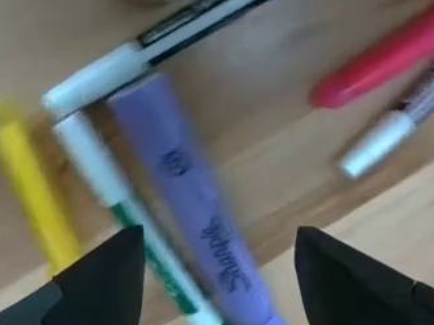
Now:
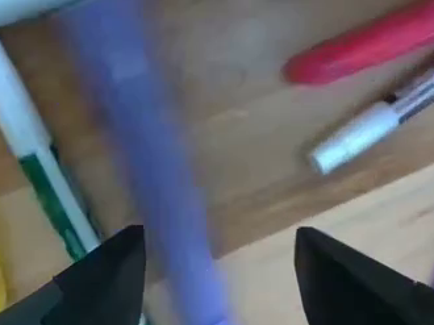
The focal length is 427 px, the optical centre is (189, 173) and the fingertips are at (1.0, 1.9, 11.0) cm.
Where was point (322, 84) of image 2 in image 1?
[340, 106]
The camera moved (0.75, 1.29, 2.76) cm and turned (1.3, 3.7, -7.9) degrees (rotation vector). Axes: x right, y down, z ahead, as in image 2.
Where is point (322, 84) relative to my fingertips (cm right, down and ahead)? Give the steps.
In image 1: (340, 106)
Lens distortion: small
Without the rotation = (340, 106) rotated by (-1.3, -3.7, 7.9) degrees = (316, 136)
Shift in y = 136 − 84 = 52 px
Pixels from centre = 136 − 173 = -37 px
Depth = (focal length × move down − pixels from centre × move ahead) ÷ shift = (427 × 1.29 − (-37) × 2.76) ÷ 52 = (550.83 − (-102.12)) ÷ 52 = 652.95 ÷ 52 = 12.6 cm
Right of the camera = (x − centre x) × depth ÷ focal length = (322 − 189) × 12.6 ÷ 427 = 3.9 cm
Down from the camera = (y − centre y) × depth ÷ focal length = (84 − 173) × 12.6 ÷ 427 = -2.6 cm
Offset = (right, down, depth) − fingertips = (3.9, -2.6, 12.6) − (1.0, 1.9, 11.0) = (2.9, -4.5, 1.6) cm
Would closing now pinch that exact spot? no
